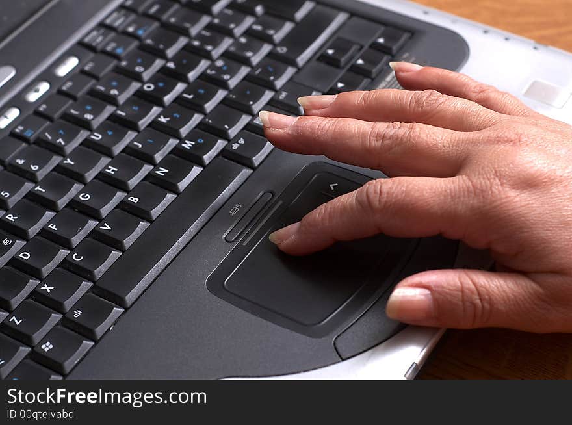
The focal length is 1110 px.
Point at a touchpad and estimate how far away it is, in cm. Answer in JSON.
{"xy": [308, 276], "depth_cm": 42.3}
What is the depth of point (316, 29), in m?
0.51
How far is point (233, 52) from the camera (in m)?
0.50
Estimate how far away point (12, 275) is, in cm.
41.9
